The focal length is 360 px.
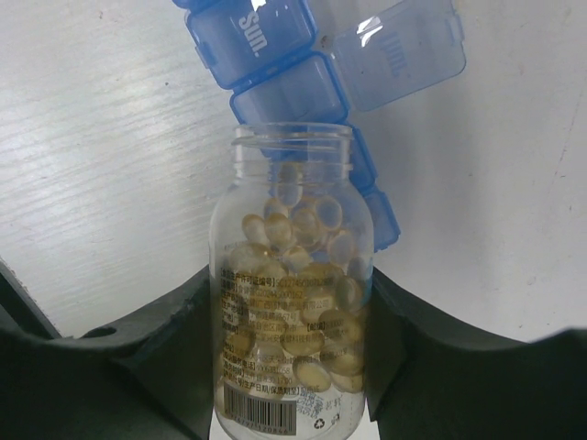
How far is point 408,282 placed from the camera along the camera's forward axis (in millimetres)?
189

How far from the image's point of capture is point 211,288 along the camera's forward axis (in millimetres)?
109

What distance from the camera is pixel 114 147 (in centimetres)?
15.7

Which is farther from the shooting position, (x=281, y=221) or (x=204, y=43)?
(x=204, y=43)

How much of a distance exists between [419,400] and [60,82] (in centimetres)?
17.0

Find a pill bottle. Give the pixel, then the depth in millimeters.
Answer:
[292,275], 92 millimeters

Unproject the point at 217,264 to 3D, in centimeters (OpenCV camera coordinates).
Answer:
(-2.2, 1.2, 10.3)

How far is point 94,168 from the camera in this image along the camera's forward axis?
16.1 centimetres

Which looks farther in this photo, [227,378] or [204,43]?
[204,43]

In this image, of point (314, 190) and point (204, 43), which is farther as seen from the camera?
point (204, 43)

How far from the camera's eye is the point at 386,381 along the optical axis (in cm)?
9.5

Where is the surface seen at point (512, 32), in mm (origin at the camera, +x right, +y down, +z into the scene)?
(86, -75, 140)

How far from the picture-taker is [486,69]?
145mm

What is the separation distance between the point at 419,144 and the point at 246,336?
0.374 ft

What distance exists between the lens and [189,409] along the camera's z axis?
9.0cm

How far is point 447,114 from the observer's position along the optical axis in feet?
0.501

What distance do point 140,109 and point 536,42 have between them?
16.4cm
